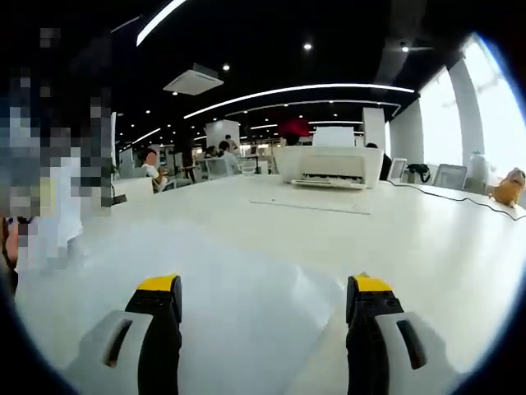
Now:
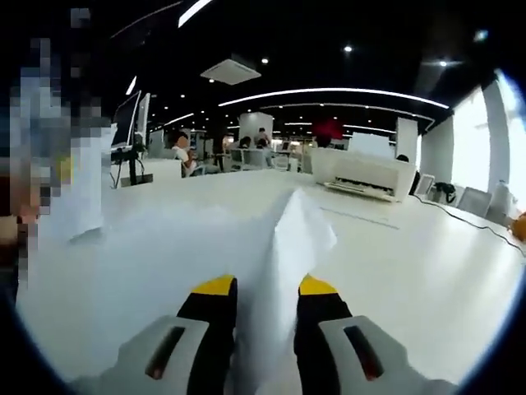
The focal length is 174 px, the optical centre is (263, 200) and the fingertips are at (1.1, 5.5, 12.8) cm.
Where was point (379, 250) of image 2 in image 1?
[351, 239]
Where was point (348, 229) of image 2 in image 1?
[319, 222]
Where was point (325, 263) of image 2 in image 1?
[293, 259]
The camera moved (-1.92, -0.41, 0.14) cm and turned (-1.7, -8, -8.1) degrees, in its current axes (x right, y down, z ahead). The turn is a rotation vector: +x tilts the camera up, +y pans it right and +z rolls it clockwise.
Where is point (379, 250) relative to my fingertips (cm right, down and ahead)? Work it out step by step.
In image 1: (351, 239)
Lens distortion: too large to triangulate
Depth by eye ≈ 19.6 cm
Right of the camera ≈ 16.2 cm
Down from the camera ≈ 7.1 cm
Offset = (right, down, depth) − fingertips = (16.2, 7.1, 19.6) − (1.1, 5.5, 12.8) = (15.1, 1.6, 6.8) cm
Between the fingers? no
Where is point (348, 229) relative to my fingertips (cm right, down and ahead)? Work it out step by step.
In image 1: (319, 222)
Lens distortion: small
Corrected for the turn = (319, 222) rotated by (1.7, 8, 8.1) degrees = (343, 228)
Disparity in x = 343 − 348 = -5 px, too small to triangulate
Depth by eye ≈ 26.7 cm
Right of the camera ≈ 14.3 cm
Down from the camera ≈ 4.9 cm
Offset = (right, down, depth) − fingertips = (14.3, 4.9, 26.7) − (1.1, 5.5, 12.8) = (13.2, -0.6, 13.9) cm
Between the fingers? no
